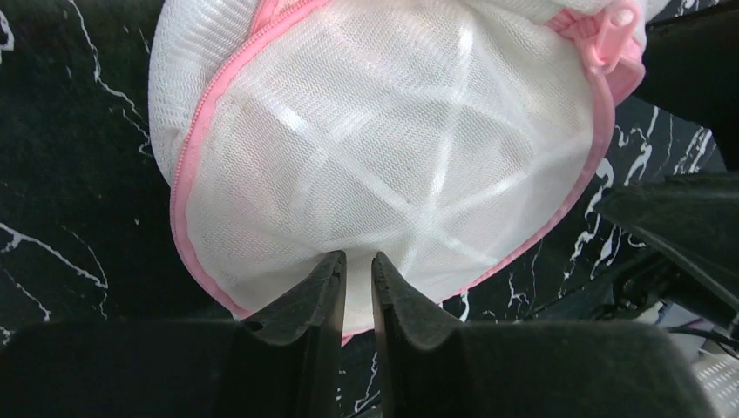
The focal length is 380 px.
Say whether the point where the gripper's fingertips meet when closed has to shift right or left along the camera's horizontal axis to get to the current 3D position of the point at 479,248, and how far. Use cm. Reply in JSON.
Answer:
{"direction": "right", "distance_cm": 5.1}

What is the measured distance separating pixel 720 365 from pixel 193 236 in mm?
830

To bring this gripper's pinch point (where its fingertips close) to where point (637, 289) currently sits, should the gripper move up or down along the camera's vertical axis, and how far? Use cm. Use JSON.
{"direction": "down", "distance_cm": 5.3}

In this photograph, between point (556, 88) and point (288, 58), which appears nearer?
point (288, 58)

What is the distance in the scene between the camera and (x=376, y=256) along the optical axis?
0.439 feet

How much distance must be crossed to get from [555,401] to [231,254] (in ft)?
0.384

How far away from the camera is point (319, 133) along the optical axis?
0.378 ft

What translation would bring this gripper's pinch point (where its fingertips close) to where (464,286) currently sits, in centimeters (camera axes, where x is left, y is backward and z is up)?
(-5.0, -2.5, -1.7)

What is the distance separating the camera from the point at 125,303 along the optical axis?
13.5cm

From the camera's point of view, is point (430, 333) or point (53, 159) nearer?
point (430, 333)

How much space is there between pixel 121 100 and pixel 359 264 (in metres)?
0.094

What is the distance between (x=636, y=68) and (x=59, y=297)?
20.8 cm

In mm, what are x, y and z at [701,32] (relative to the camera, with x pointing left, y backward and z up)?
(-133, -146, 71)

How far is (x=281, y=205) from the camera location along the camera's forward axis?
0.405 ft

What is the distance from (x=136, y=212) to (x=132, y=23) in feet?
0.189

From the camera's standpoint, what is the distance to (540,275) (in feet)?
0.871

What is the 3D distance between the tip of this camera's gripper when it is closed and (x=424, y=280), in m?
0.032

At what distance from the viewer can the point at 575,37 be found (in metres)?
0.121

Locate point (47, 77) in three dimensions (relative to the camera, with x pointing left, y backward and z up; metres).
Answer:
(0.085, -0.100, 0.036)

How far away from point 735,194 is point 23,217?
20.2cm

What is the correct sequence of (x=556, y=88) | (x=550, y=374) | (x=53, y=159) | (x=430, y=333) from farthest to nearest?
(x=556, y=88) → (x=53, y=159) → (x=430, y=333) → (x=550, y=374)

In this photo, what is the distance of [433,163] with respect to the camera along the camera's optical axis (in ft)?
0.423

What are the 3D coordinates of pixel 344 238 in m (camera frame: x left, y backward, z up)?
(0.007, -0.136, -0.009)

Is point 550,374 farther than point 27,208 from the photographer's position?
No

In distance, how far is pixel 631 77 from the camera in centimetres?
12.9

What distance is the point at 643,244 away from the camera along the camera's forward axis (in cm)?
32.9

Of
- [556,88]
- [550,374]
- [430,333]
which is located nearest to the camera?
[550,374]
